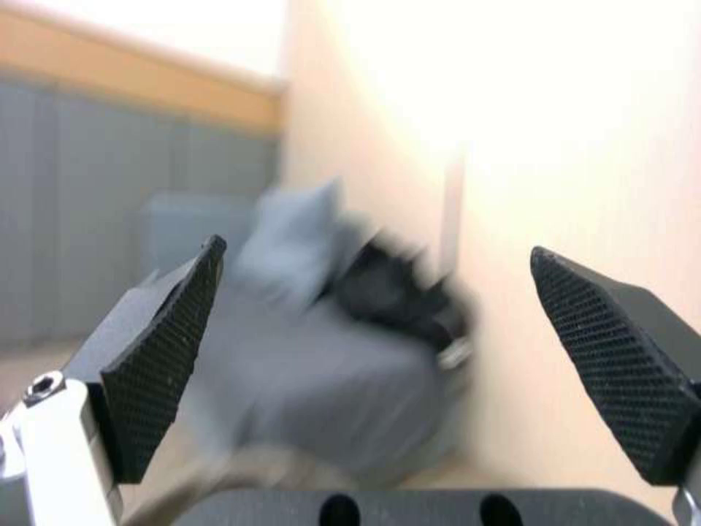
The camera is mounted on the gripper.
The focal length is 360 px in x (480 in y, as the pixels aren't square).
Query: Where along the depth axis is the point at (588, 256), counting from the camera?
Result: 908mm
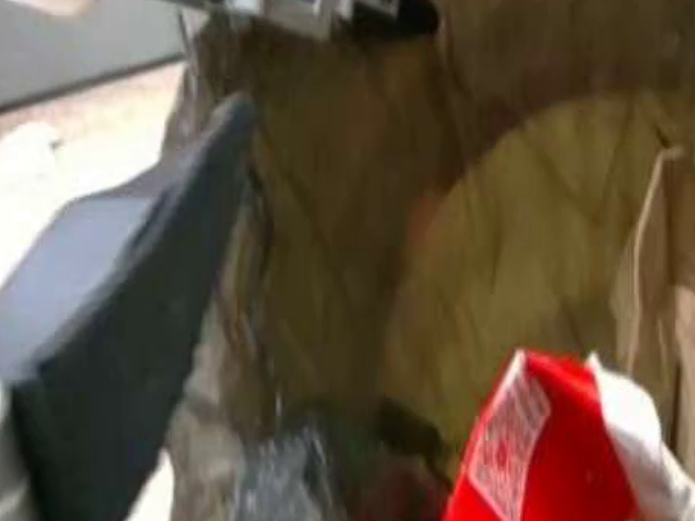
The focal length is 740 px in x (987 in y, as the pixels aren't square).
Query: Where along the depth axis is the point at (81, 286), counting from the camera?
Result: 89mm
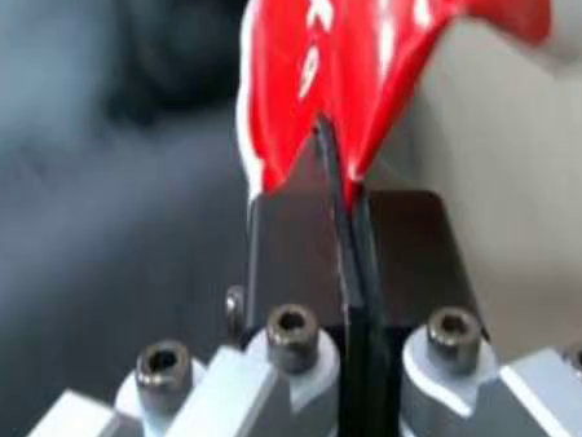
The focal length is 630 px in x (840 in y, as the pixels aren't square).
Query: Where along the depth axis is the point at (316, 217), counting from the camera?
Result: 118mm
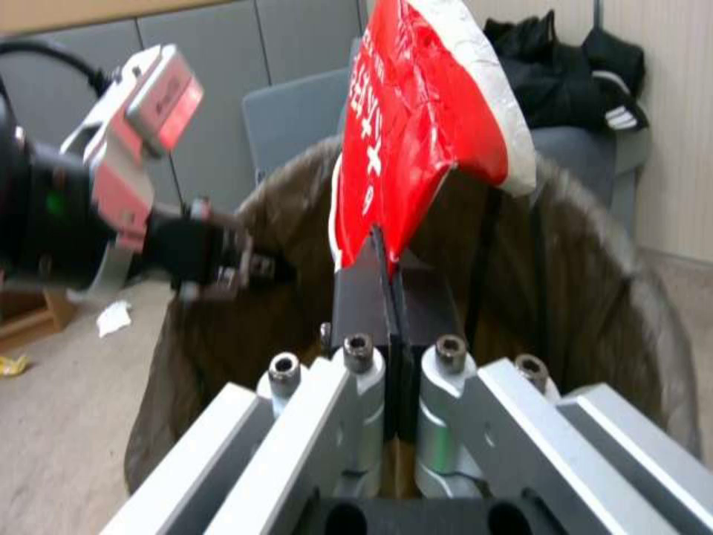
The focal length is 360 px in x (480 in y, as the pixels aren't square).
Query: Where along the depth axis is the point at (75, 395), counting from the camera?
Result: 1005mm
